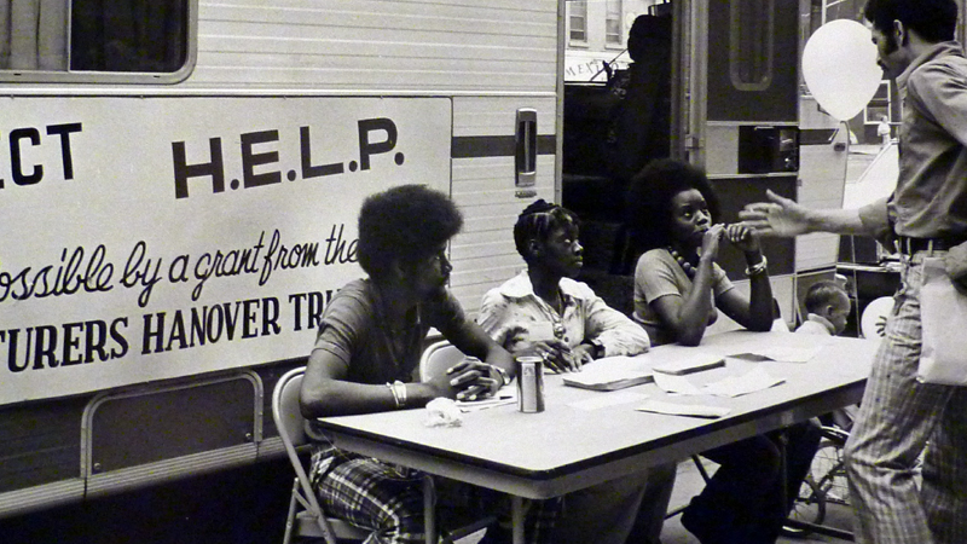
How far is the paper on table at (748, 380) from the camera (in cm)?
361.3
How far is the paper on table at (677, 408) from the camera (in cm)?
322.7
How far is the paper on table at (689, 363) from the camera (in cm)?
389.7
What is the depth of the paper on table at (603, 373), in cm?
367.6
